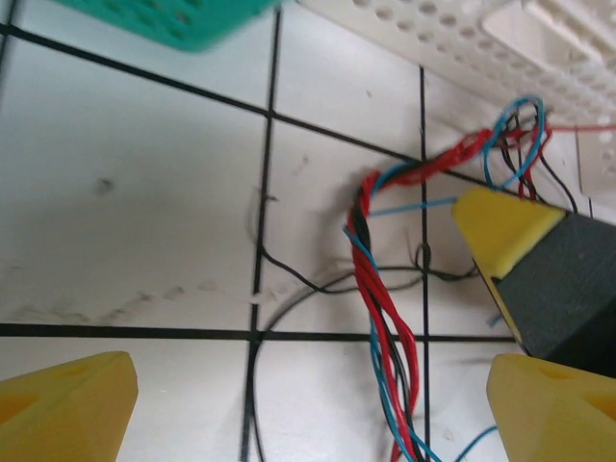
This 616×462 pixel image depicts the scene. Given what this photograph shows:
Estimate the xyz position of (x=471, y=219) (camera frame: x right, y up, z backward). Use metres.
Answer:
(0.068, 0.005, -0.157)

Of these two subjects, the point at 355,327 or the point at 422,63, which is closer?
the point at 355,327

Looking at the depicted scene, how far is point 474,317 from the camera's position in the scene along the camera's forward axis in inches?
8.89

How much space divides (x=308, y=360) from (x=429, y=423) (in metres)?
0.081

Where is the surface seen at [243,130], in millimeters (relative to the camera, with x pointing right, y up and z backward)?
(-28, 46, -170)

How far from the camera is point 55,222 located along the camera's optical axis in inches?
5.07

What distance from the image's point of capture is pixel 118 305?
13.4 cm

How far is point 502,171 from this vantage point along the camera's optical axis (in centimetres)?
26.5

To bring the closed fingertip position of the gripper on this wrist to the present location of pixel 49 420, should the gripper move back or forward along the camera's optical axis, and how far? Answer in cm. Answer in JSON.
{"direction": "back", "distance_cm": 2.9}

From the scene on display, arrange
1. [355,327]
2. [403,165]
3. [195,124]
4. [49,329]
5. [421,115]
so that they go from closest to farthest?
[49,329]
[195,124]
[355,327]
[403,165]
[421,115]

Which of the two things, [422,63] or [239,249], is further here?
[422,63]

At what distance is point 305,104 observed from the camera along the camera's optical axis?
189 mm

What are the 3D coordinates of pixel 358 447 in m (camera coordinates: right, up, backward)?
(0.024, -0.098, -0.173)

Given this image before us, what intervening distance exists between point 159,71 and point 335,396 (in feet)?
0.520

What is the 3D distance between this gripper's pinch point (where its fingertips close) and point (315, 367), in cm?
7.9

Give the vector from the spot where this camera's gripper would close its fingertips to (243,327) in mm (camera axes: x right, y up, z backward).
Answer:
(-27, -4, -62)

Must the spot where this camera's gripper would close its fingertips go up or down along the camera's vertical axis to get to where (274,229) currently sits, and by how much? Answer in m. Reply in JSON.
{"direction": "up", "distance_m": 0.036}

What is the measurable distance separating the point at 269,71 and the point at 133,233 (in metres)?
0.099

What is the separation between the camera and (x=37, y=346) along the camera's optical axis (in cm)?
12.1

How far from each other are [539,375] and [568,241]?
76mm

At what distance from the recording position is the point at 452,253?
225mm

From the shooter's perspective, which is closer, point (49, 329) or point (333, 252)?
point (49, 329)

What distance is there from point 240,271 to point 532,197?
0.225 meters

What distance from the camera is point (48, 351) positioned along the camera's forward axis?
0.400 feet

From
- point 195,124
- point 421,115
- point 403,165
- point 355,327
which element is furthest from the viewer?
point 421,115

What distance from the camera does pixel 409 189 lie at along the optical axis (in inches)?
8.48

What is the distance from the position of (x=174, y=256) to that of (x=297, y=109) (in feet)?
0.304
